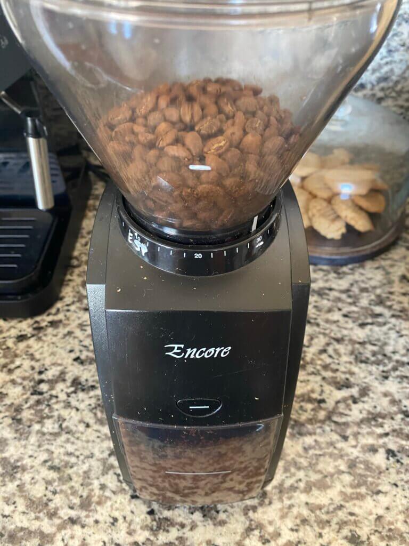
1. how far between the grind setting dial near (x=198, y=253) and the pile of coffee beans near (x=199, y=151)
Roughly 6.9 cm
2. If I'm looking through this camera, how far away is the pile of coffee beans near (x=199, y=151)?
Roughly 48.9 cm
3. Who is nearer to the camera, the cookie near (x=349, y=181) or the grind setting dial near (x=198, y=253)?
The grind setting dial
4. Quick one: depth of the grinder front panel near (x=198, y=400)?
Roughly 54.8 cm
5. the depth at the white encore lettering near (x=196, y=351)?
Roughly 52.4 cm
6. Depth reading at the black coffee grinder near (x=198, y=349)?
Roughly 52.3 cm
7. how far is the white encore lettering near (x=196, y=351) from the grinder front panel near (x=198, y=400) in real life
Roughly 4.2 cm
